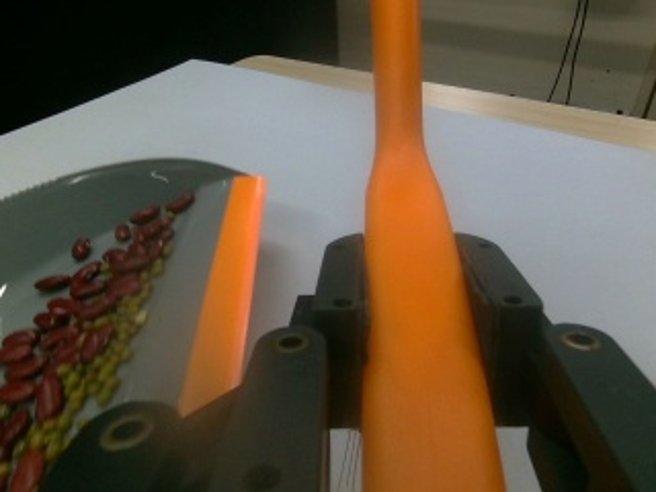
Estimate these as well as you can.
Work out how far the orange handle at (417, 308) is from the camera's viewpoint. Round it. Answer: ~8 cm
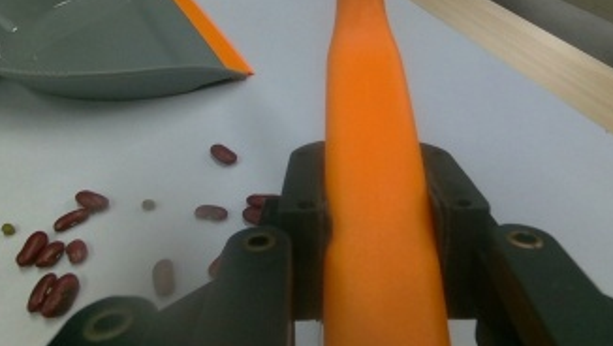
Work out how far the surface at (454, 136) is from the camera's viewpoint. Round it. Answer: ~22 cm
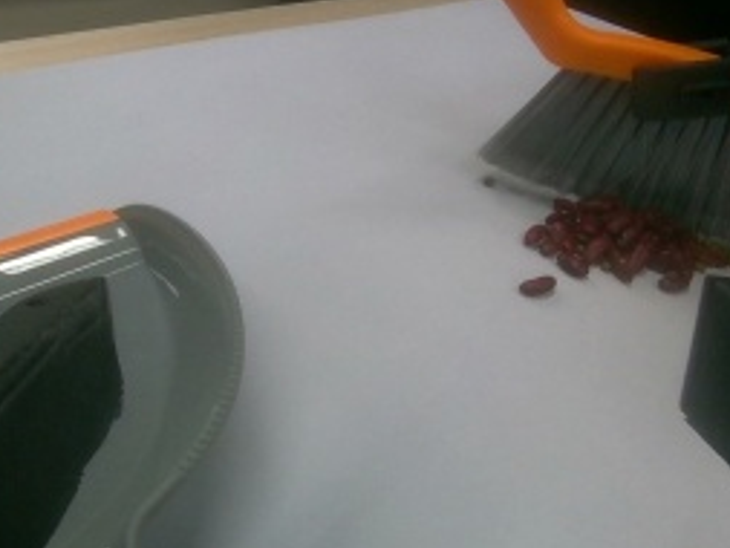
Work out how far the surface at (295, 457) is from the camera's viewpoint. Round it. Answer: ~18 cm
